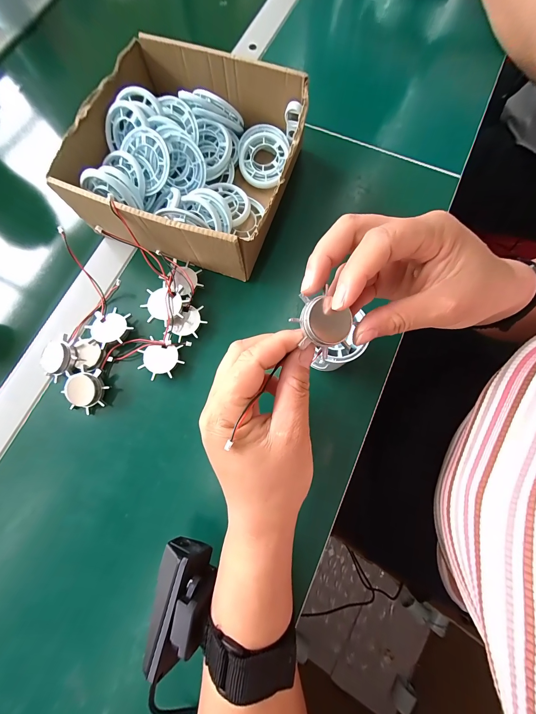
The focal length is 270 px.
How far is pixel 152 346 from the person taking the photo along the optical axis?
0.26m

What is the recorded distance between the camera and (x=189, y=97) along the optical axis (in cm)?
27.3

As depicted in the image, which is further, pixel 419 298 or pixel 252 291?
pixel 252 291

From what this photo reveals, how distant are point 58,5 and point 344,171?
575mm

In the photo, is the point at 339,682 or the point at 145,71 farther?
the point at 339,682

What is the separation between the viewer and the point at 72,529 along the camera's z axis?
9.39 inches

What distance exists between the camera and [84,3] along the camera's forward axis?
0.50m

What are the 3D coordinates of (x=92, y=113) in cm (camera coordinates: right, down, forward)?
(-17.4, -24.2, 26.9)

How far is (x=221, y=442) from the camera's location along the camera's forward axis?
0.499 feet

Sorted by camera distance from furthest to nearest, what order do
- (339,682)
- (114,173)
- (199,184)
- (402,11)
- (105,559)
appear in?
(339,682) > (402,11) > (199,184) > (114,173) > (105,559)

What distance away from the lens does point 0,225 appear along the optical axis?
29.95 inches

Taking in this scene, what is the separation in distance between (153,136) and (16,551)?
0.40 metres

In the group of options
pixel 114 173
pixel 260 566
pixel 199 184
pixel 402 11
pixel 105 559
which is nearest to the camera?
pixel 260 566

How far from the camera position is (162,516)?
0.24 metres

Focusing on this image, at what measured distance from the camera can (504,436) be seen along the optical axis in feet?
0.64

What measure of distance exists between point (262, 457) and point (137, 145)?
0.32m

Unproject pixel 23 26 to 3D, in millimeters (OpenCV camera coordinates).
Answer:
(-355, -480, 393)

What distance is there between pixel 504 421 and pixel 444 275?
0.12 m

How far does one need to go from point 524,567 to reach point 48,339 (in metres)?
0.40

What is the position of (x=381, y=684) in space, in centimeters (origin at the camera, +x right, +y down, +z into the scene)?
(31.8, 92.3, 76.2)

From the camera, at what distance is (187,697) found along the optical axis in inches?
8.19

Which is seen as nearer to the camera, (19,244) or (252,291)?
(252,291)

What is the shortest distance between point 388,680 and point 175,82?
1367 mm
